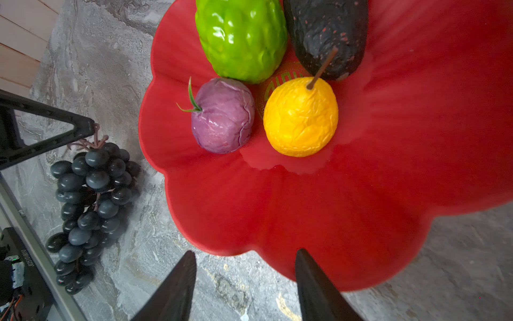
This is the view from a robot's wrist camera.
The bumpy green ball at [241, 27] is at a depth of 11.6 cm.
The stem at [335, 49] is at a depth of 11.0 cm.
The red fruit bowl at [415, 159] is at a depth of 10.3 cm.
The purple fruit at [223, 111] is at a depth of 12.8 cm.
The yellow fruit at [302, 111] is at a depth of 10.0 cm.
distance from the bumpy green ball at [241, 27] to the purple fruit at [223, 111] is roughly 5.1 cm
